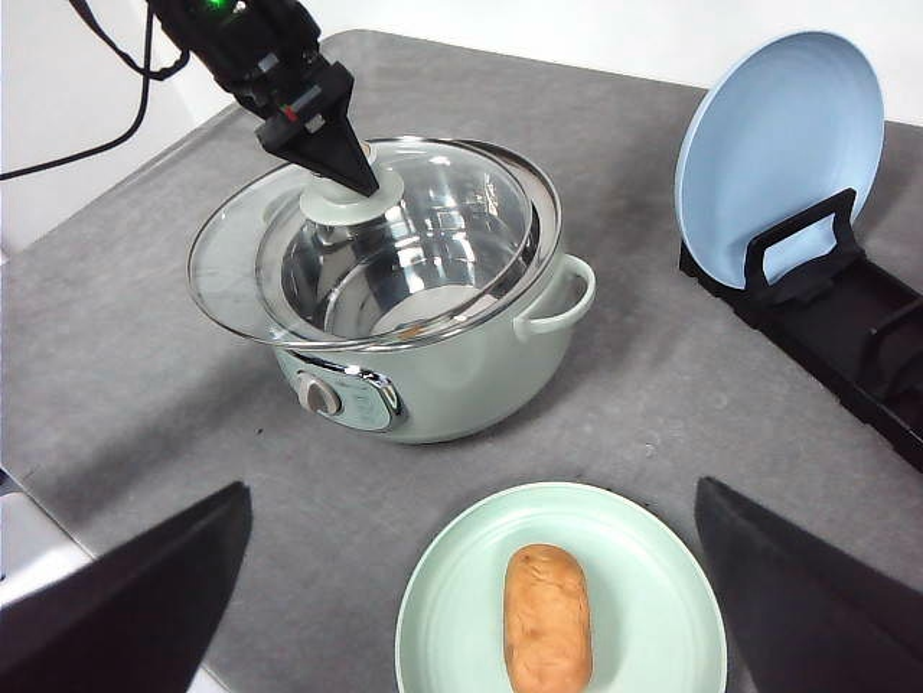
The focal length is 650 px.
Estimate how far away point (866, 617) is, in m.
0.078
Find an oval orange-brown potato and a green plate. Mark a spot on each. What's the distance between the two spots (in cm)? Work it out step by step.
Oval orange-brown potato: at (545, 605), depth ≈ 38.0 cm
Green plate: at (655, 617), depth ≈ 41.2 cm
Gap in the image plane ≈ 7.5 cm
Depth gap = 41.2 − 38.0 = 3.2 cm
Straight-line distance = √(gap in the image plane² + depth gap²) = √(7.5² + 3.2²) = 8.2 cm
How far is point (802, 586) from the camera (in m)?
0.090
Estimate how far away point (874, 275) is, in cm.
54.3
